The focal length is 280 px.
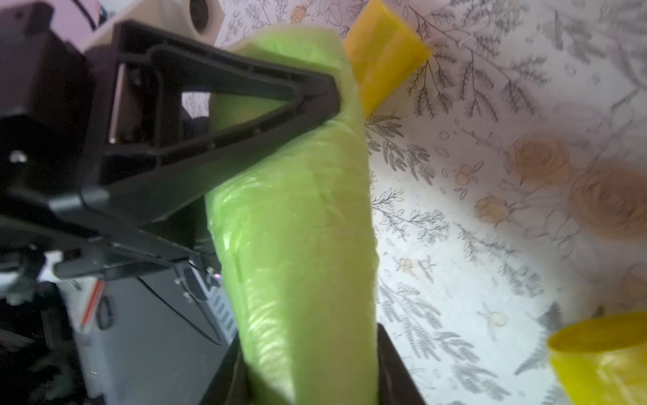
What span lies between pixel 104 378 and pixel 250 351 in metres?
0.666

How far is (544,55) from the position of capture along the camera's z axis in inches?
6.93

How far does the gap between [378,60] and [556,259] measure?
0.162 metres

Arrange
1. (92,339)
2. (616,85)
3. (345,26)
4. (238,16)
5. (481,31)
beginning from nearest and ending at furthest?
(616,85) < (481,31) < (345,26) < (238,16) < (92,339)

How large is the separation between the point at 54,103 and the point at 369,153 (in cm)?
20.2

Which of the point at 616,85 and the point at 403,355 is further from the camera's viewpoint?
the point at 403,355

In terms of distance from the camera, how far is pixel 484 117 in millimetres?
194

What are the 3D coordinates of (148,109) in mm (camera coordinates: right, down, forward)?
(-59, -29, 88)

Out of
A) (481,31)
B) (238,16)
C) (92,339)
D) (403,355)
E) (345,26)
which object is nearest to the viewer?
(481,31)

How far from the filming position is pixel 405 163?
0.223 meters

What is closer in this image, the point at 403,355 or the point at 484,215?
the point at 484,215

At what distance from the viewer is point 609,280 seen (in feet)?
0.535

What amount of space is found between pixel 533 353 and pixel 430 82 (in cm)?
18.0

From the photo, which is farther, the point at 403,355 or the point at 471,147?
the point at 403,355

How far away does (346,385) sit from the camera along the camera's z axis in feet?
0.241

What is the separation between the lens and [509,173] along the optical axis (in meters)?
0.187

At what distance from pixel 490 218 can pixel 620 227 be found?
0.196 feet

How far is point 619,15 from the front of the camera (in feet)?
0.519

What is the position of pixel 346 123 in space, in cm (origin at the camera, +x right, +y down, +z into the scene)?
(0.8, -2.5, 9.3)

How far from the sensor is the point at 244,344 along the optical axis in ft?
0.258

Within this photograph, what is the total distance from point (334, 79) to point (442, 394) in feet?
0.713

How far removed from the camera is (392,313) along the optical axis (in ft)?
0.749

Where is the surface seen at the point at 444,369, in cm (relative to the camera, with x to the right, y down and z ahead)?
(8.5, 11.0, 20.8)
